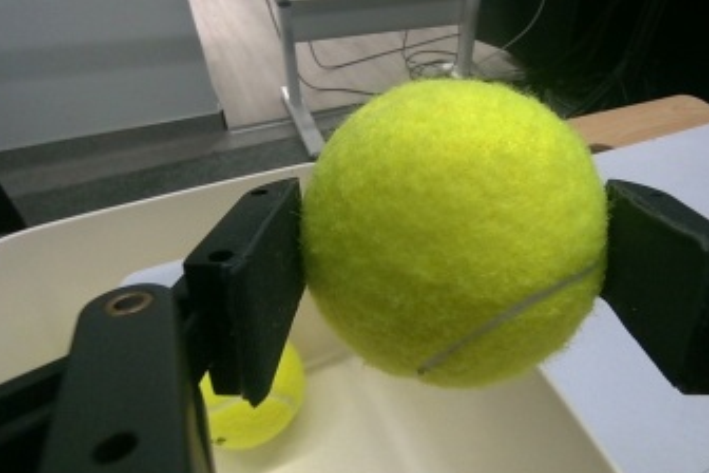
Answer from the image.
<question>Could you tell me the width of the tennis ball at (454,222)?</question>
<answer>approx. 67 mm</answer>
